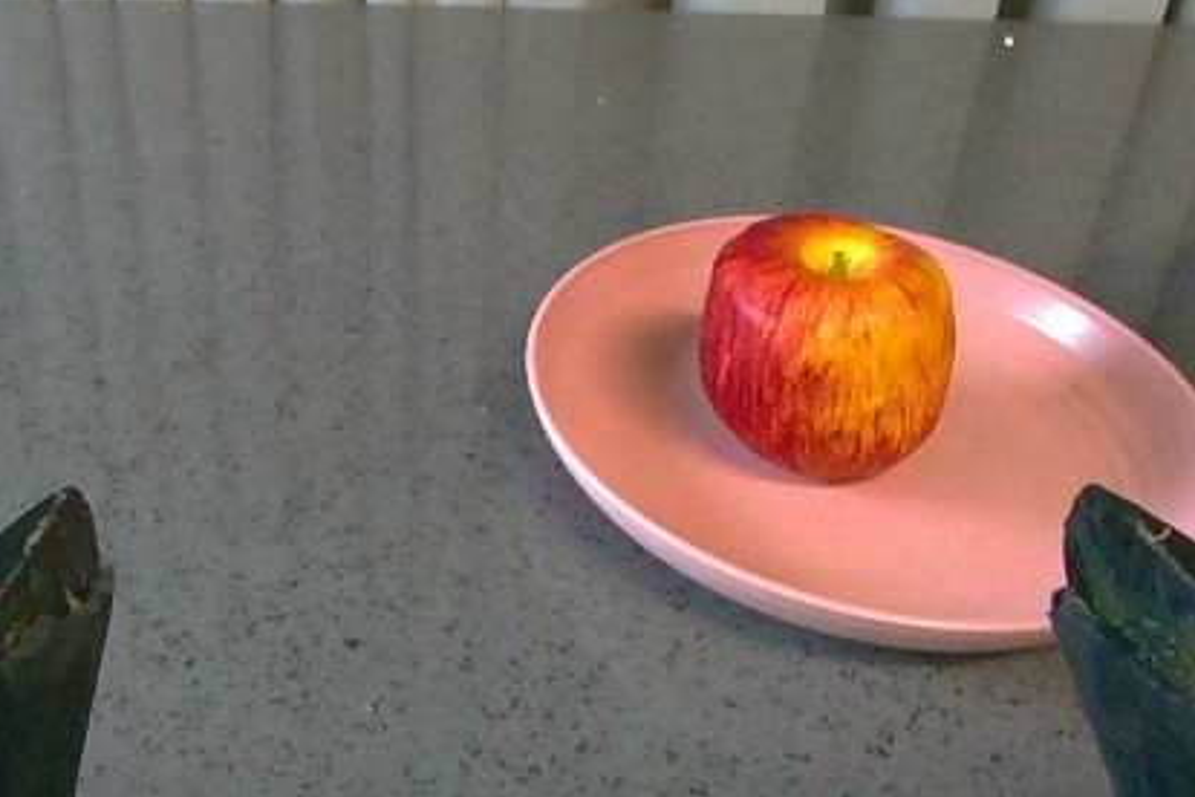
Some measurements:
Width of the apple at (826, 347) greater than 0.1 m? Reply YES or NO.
NO

